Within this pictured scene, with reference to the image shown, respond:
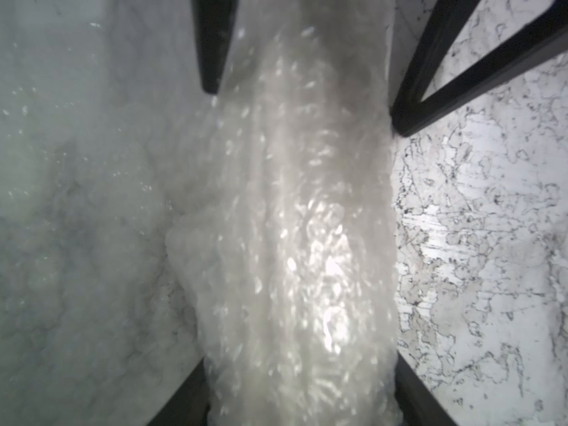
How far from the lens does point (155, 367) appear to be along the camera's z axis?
13.3 cm

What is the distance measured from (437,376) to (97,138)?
0.710 ft

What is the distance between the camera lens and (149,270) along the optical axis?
13.1 centimetres

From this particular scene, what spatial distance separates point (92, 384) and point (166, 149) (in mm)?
126

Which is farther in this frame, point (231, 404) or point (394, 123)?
point (394, 123)

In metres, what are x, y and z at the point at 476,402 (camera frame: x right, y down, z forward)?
(0.107, 0.098, 0.124)

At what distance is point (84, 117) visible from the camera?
0.13 meters

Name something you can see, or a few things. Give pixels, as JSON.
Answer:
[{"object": "vase", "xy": [299, 228]}]

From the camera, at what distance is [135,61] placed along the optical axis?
12.6cm

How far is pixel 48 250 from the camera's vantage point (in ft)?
0.43

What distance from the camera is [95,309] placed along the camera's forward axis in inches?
5.23

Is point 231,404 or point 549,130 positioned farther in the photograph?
point 549,130

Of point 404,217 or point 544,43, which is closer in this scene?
point 544,43

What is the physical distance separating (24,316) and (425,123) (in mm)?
219

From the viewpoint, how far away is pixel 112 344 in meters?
0.13

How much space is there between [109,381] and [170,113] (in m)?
0.14

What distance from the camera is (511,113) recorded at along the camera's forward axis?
11.8 cm

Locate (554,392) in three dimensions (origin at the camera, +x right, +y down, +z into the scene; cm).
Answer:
(14.9, 9.3, 12.1)
